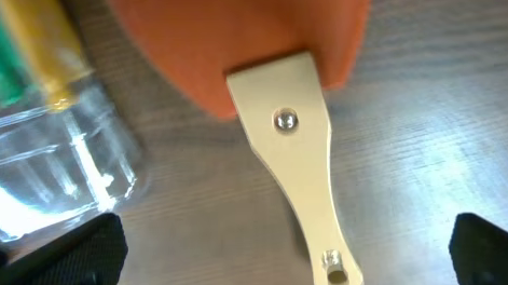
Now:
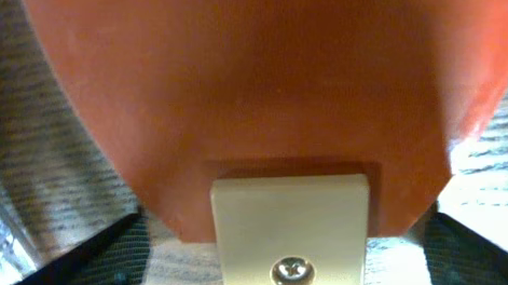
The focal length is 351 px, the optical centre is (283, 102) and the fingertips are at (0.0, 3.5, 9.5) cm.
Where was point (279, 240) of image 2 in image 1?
[271, 95]
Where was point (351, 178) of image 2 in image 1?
[301, 55]
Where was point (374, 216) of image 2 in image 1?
[323, 74]
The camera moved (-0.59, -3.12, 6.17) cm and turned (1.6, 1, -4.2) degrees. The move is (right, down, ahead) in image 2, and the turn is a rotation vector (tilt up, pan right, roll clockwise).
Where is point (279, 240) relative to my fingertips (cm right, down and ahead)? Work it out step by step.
In image 1: (271, 95)
Lens distortion: small
Without the rotation = (271, 95) rotated by (-1.6, -1, 4.2) degrees = (265, 104)
Disparity in y = 104 - 240 = -136 px
Pixels from centre = 104 - 102 = 2 px
Depth = (focal length * move down - pixels from centre * move ahead) / disparity = (351 * (-3.12) - 2 * 6.17) / (-136) = (-1095.12 - 12.34) / (-136) = -1107.46 / (-136) = 8.1 cm
Right of the camera = (x - centre x) * depth / focal length = (279 - 283) * 8.1 / 351 = -0.1 cm
Down from the camera = (y - centre y) * depth / focal length = (240 - 102) * 8.1 / 351 = 3.2 cm
From the fingertips = (right, down, depth) - fingertips = (-0.1, 3.2, 8.1) - (0.0, 3.5, 9.5) = (-0.1, -0.3, -1.4) cm
Would the fingertips close on that exact spot? yes
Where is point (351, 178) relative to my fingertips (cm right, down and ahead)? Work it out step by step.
In image 1: (301, 55)
Lens distortion: small
Without the rotation = (301, 55) rotated by (-1.6, -1, 4.2) degrees = (298, 66)
Disparity in y = 66 - 178 = -112 px
Pixels from centre = 66 - 102 = -36 px
Depth = (focal length * move down - pixels from centre * move ahead) / disparity = (351 * (-3.12) - (-36) * 6.17) / (-112) = (-1095.12 - (-222.12)) / (-112) = -873 / (-112) = 7.8 cm
Right of the camera = (x - centre x) * depth / focal length = (351 - 283) * 7.8 / 351 = 1.5 cm
Down from the camera = (y - centre y) * depth / focal length = (178 - 102) * 7.8 / 351 = 1.7 cm
From the fingertips = (right, down, depth) - fingertips = (1.5, 1.7, 7.8) - (0.0, 3.5, 9.5) = (1.5, -1.8, -1.7) cm
Would the fingertips close on that exact spot? no
